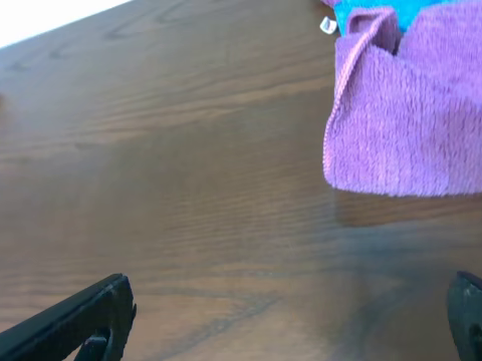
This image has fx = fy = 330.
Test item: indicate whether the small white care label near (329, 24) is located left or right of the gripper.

Pretty sure it's right.

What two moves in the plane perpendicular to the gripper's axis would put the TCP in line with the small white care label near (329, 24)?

You'd move 45 millimetres right and 78 millimetres up.

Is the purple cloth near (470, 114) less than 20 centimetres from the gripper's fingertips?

yes

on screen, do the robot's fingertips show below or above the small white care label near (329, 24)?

The robot's fingertips appear below the small white care label near (329, 24) in the picture.

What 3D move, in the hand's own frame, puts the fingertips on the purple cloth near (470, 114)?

It's 100 millimetres right, 30 millimetres up and 104 millimetres forward in the gripper's frame.

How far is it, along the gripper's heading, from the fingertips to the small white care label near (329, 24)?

Looks like 309 millimetres.

